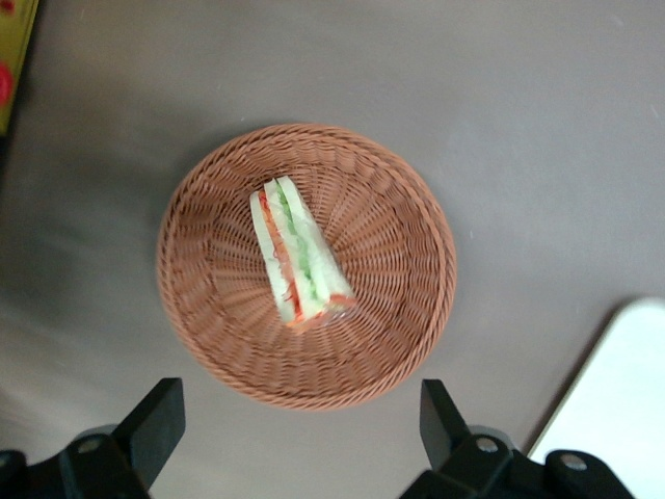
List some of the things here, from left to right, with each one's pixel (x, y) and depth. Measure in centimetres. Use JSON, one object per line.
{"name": "wrapped sandwich", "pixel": [309, 287], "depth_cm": 32.9}
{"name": "brown wicker basket", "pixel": [392, 239], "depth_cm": 41.9}
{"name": "white rectangular board", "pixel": [613, 411], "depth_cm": 47.0}

